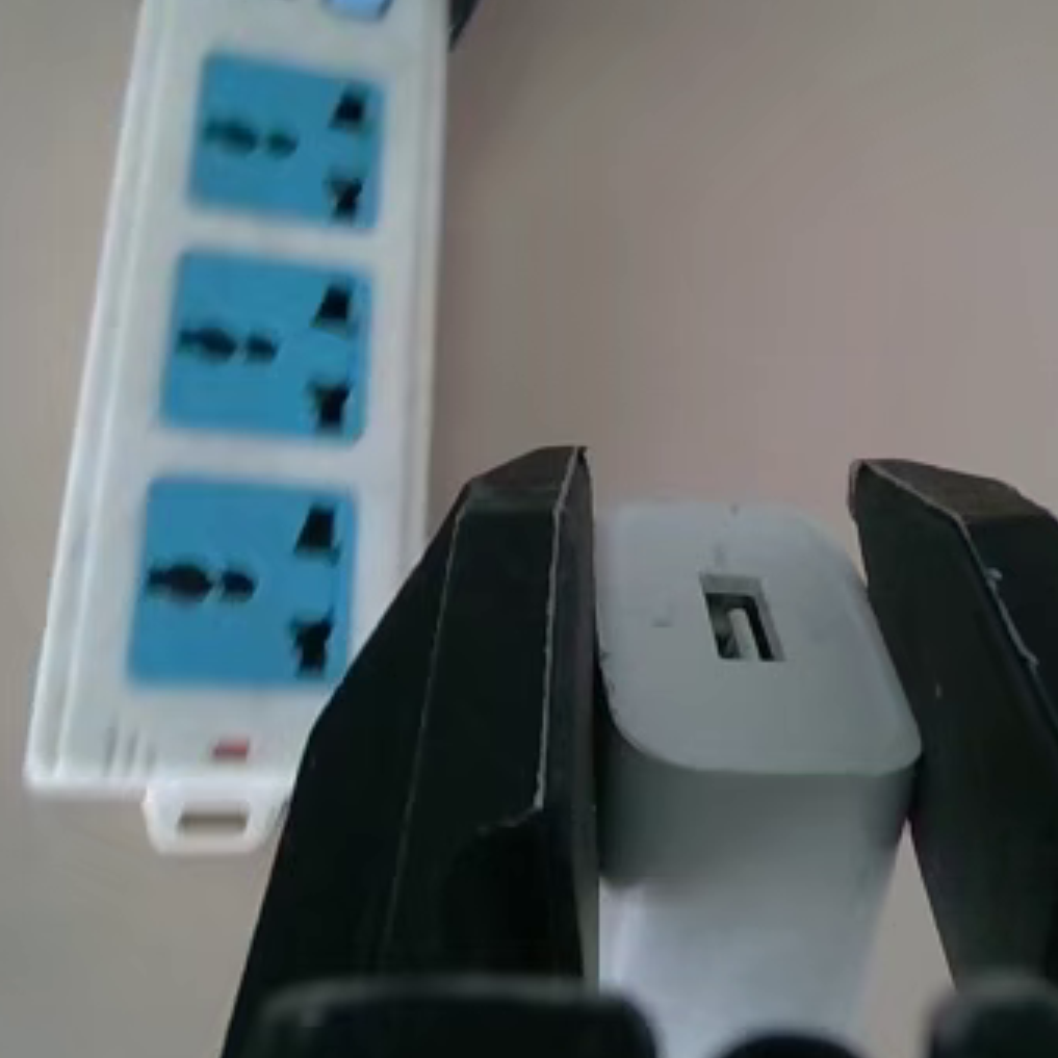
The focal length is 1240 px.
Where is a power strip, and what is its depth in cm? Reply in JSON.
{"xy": [241, 535], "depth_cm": 20.4}
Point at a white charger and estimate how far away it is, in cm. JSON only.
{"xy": [759, 738], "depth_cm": 7.8}
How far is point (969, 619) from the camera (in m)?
0.074
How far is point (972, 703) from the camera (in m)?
0.072
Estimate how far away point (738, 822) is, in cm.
7.7
